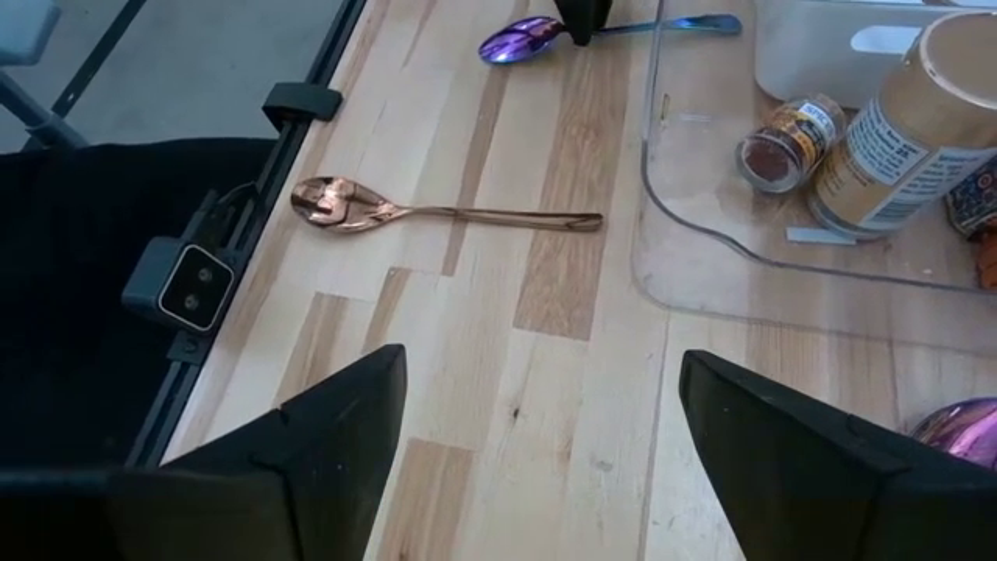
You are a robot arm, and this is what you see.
how far is the copper spoon seen at (334, 201) away from the gripper tips
Answer in mm. Just the number.
Answer:
264
How far is the copper utensil handle seen at (546, 220) from the end of the gripper fingers, in mm? Just the number.
Answer:
233
